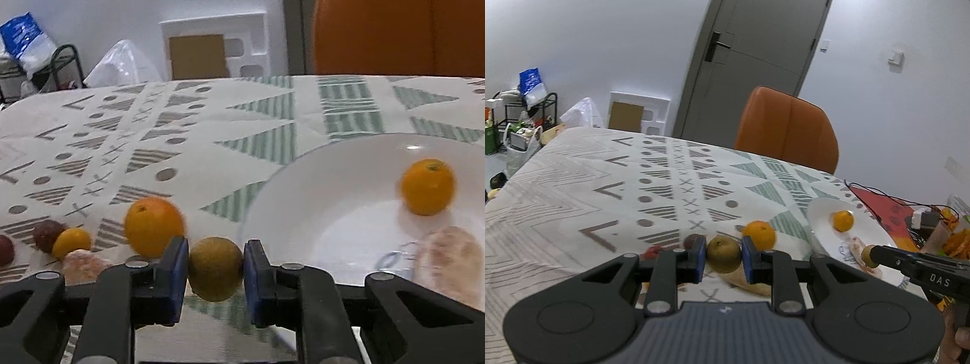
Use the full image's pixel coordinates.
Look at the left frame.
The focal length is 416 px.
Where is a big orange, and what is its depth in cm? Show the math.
Position in the image: (153, 227)
Edges: (128, 244), (176, 205)
Span in pixels = √((176 − 128)² + (244 − 205)²) = 62 px
Real span ≈ 4.1 cm
Depth = focal length × real span ÷ span in pixels = 416 × 4.1 ÷ 62 = 27.5 cm
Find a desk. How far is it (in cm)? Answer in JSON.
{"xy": [218, 115], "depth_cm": 43.1}
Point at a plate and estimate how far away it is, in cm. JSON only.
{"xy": [324, 204], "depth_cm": 26.9}
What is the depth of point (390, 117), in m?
0.38
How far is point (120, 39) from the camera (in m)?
1.82
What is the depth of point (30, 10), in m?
1.83
